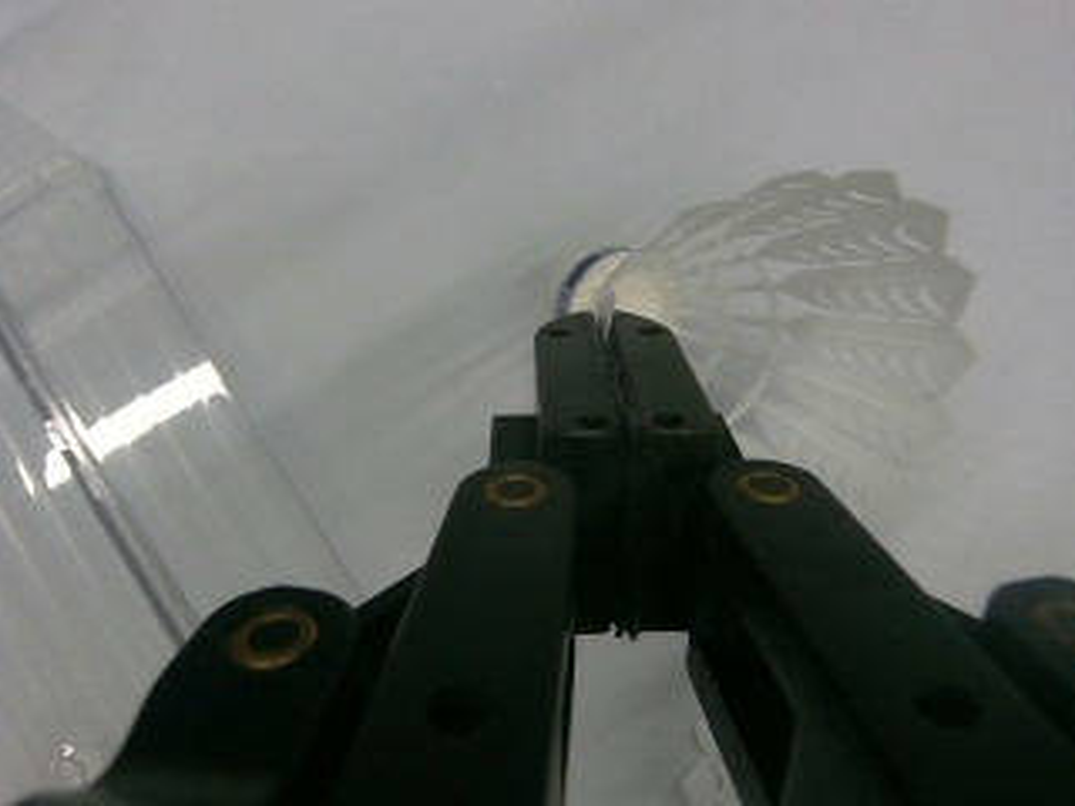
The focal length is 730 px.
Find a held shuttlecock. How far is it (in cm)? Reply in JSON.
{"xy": [777, 310], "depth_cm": 16.7}
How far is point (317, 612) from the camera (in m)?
0.063
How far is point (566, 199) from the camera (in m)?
0.177
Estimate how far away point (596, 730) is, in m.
0.162
